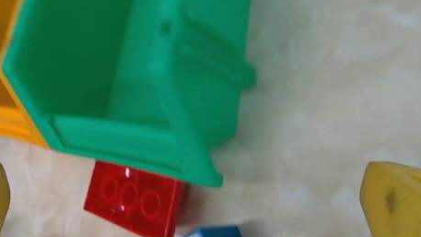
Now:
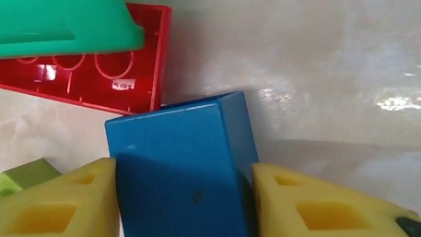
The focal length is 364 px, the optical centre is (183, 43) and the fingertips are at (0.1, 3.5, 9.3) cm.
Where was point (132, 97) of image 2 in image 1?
[161, 231]
